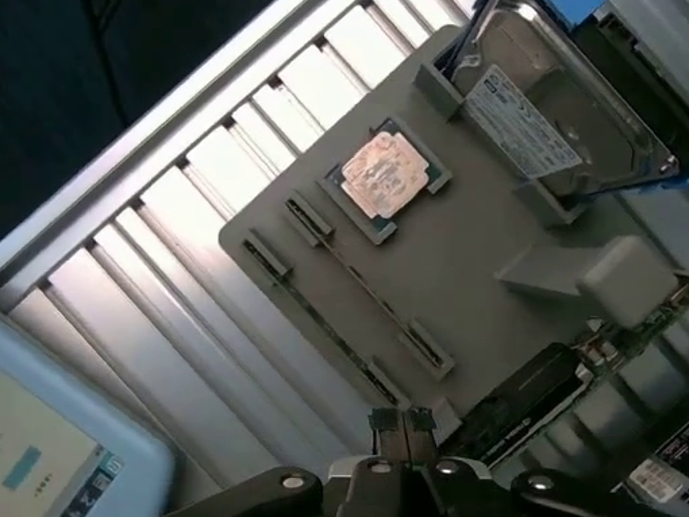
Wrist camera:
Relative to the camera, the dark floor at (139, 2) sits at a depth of 113.3 cm.
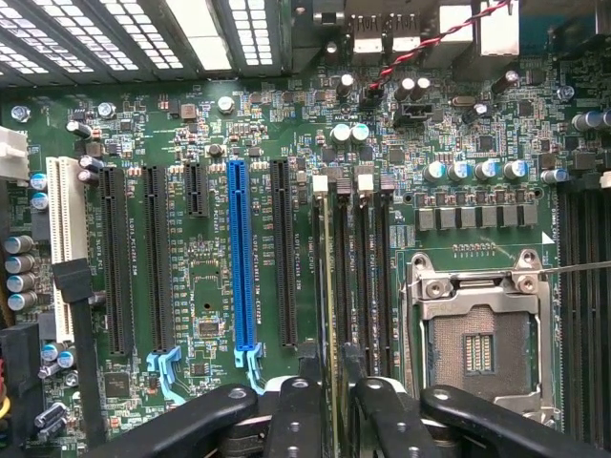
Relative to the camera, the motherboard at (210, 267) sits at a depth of 18.7 cm.
